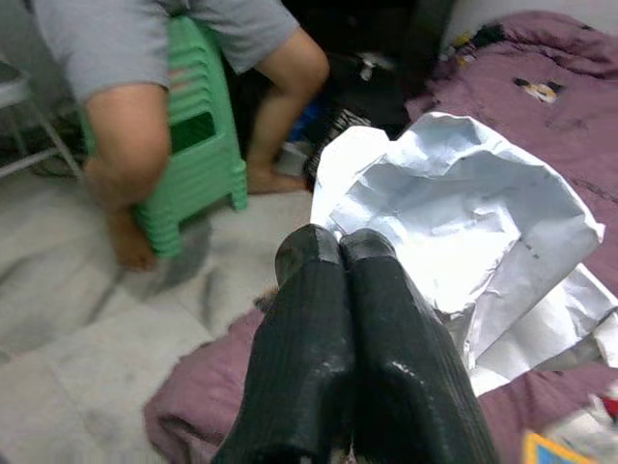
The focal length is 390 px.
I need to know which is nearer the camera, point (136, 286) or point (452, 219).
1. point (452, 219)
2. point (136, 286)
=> 1
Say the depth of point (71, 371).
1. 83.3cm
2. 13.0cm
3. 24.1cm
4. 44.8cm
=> 1
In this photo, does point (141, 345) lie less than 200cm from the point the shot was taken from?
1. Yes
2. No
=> 1
